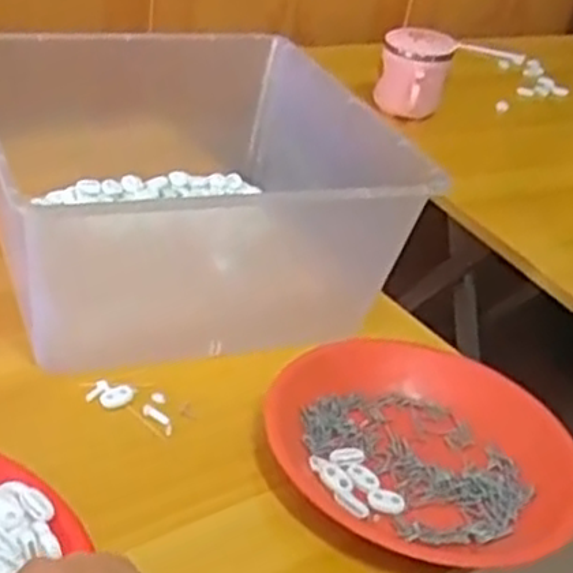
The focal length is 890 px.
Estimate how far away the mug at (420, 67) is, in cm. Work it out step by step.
Edges: (423, 27), (405, 118)
True size ≈ 10.6 cm
Size in the image = √((423 - 405)² + (118 - 27)²) = 93 px
Depth = focal length · true size / size in the image = 890 · 10.6 / 93 = 101.4 cm
